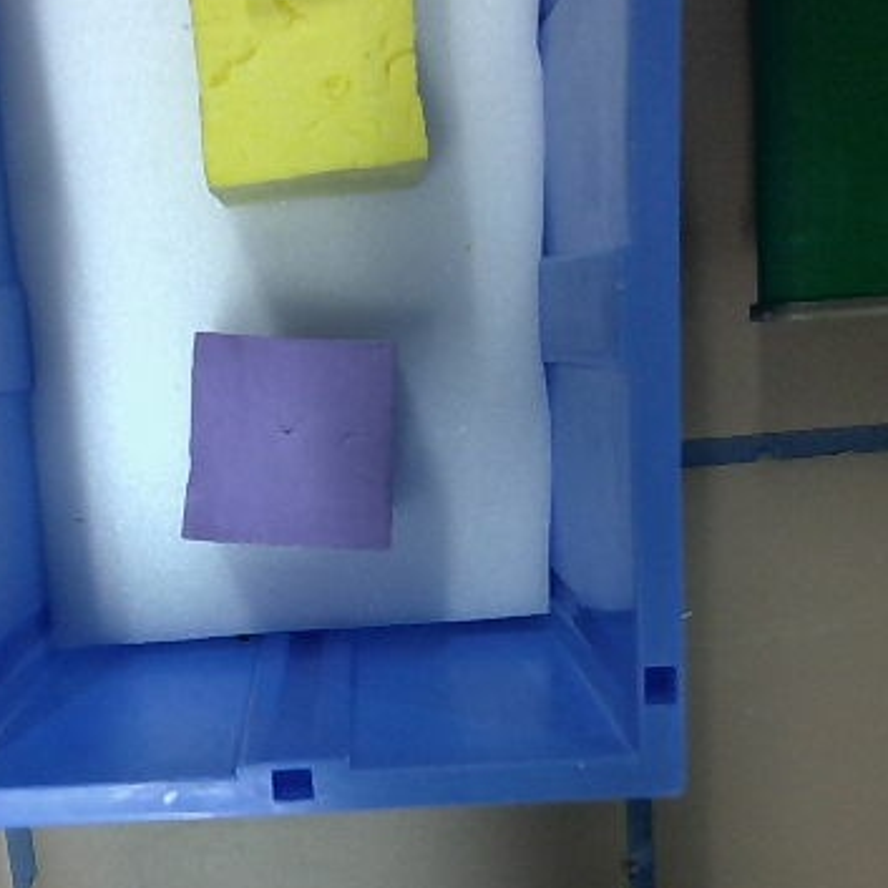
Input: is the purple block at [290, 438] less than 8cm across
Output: yes
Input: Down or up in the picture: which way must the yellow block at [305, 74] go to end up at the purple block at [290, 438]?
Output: down
